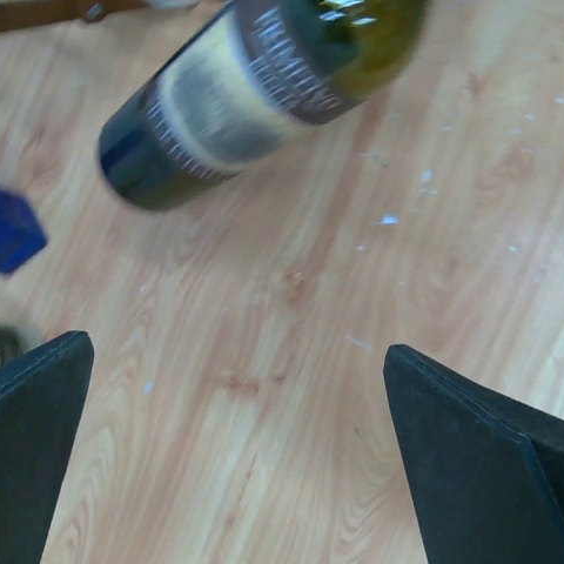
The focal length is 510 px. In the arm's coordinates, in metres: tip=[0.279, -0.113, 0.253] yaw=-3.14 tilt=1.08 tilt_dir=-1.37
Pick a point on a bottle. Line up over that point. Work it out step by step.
Bottle: at (287, 61)
Spot straight below the gripper: (355, 366)
Error right in the picture ≈ 0.002 m
Error up in the picture ≈ 0.123 m
Picture right, in the arm's axes = (cos(yaw), sin(yaw)) = (cos(-3.14), sin(-3.14)) = (-1.000, -0.002)
Picture up, in the arm's axes = (-sin(yaw), cos(yaw)) = (0.002, -1.000)
Move = error right × picture right + error up × picture up = 0.002 × (-1.000, -0.002) + 0.123 × (0.002, -1.000) = (-0.002, -0.123) m
Goal = tip + move = (0.279, -0.113) + (-0.002, -0.123) = (0.277, -0.236) m
Distance to move = √((-0.002)² + (-0.123)²) = 0.123 m
Lined up to begin with (within 0.02 m)? 0.123 ≥ 0.02, so no
